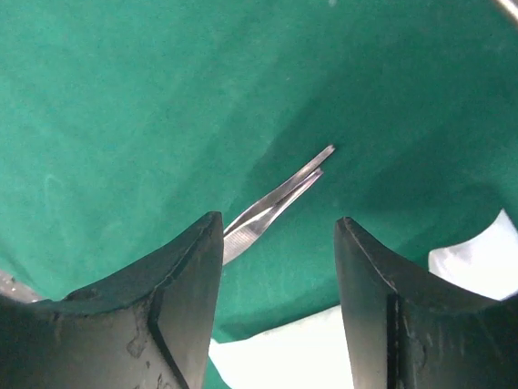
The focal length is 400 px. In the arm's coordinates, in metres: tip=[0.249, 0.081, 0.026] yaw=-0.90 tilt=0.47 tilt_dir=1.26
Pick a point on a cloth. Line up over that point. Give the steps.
Cloth: at (129, 83)
Spot straight below the gripper: (288, 202)
Offset right in the picture: about -0.067 m
Offset up in the picture: about 0.046 m
Picture right, in the arm's axes = (cos(yaw), sin(yaw)) = (cos(-0.90), sin(-0.90)) = (0.622, -0.783)
Picture up, in the arm's axes = (-sin(yaw), cos(yaw)) = (0.783, 0.622)
Move = offset right * picture right + offset up * picture up = -0.067 * (0.622, -0.783) + 0.046 * (0.783, 0.622) = (-0.006, 0.081) m
Target = tip + move = (0.249, 0.081) + (-0.006, 0.081) = (0.243, 0.162) m
Length of the move = sqrt((-0.006)^2 + 0.081^2) = 0.081 m
Lined up already (within 0.02 m)? 0.081 >= 0.02, so no
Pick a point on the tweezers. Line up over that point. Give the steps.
Tweezers: at (259, 217)
Spot straight below the gripper: (288, 202)
Offset right in the picture: about -0.013 m
Offset up in the picture: about -0.008 m
Picture right, in the arm's axes = (cos(yaw), sin(yaw)) = (cos(-0.90), sin(-0.90)) = (0.622, -0.783)
Picture up, in the arm's axes = (-sin(yaw), cos(yaw)) = (0.783, 0.622)
Move = offset right * picture right + offset up * picture up = -0.013 * (0.622, -0.783) + (-0.008) * (0.783, 0.622) = (-0.014, 0.005) m
Target = tip + move = (0.249, 0.081) + (-0.014, 0.005) = (0.235, 0.086) m
Length of the move = sqrt((-0.014)^2 + 0.005^2) = 0.015 m
Lined up already (within 0.02 m)? 0.015 < 0.02, so yes
